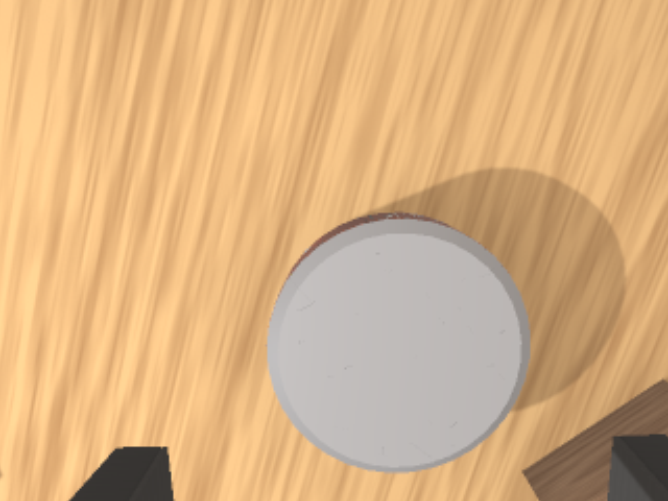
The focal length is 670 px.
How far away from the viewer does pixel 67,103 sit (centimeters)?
~23.4 cm

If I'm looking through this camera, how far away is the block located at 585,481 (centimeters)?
~22.0 cm

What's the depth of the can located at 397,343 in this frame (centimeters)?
~20.8 cm

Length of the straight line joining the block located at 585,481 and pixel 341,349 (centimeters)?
~9.8 cm

